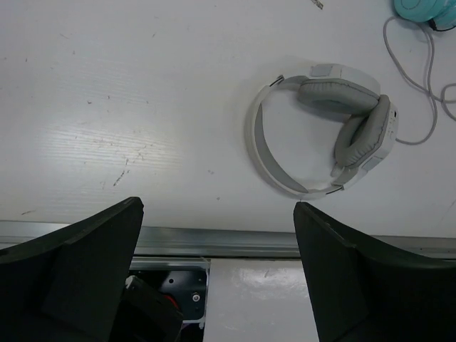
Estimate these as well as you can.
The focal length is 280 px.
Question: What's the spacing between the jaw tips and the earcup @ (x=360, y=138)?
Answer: 13.1 in

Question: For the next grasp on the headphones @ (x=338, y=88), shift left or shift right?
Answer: right

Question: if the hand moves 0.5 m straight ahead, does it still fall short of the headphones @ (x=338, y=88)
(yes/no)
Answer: no

